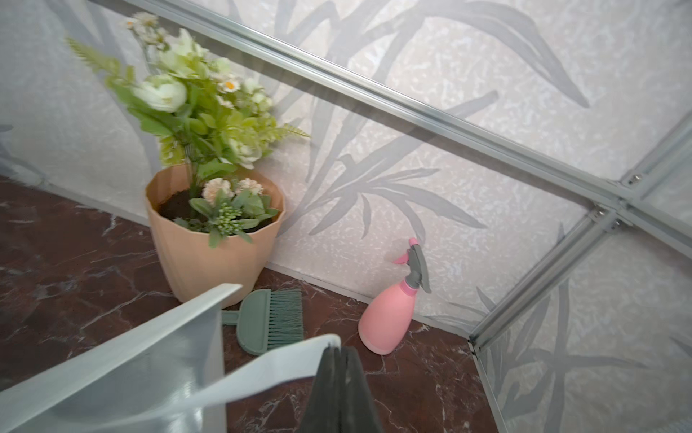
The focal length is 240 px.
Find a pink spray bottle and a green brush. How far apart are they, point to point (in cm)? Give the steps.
Pink spray bottle: pixel (385, 320), depth ≈ 43.9 cm
Green brush: pixel (267, 319), depth ≈ 43.9 cm
Offset across the image ≈ 21.3 cm
Depth offset = 43.9 - 43.9 = 0.0 cm
Total distance = √(offset across the image² + depth offset²) = √(21.3² + 0.0²) = 21.3 cm
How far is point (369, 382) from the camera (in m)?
0.424
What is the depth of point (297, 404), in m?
0.363
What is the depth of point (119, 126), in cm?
46.5
